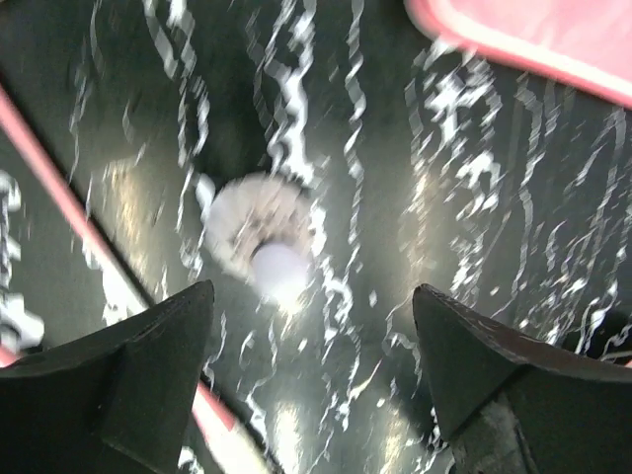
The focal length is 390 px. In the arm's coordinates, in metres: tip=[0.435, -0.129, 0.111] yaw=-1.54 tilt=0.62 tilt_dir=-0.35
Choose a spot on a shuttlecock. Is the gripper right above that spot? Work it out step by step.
Shuttlecock: pixel (255, 221)
Where the gripper would land: (299, 270)
Offset right in the picture ≈ -0.011 m
Offset up in the picture ≈ 0.004 m
Picture right, in the arm's axes = (cos(yaw), sin(yaw)) = (cos(-1.54), sin(-1.54)) = (0.031, -1.000)
Picture up, in the arm's axes = (-sin(yaw), cos(yaw)) = (1.000, 0.031)
Move = offset right * picture right + offset up * picture up = -0.011 * (0.031, -1.000) + 0.004 * (1.000, 0.031) = (0.004, 0.011) m
Goal = tip + move = (0.435, -0.129) + (0.004, 0.011) = (0.439, -0.118) m
Distance to move = sqrt(0.004^2 + 0.011^2) = 0.012 m
Lined up (within 0.02 m)? 0.012 < 0.02, so yes
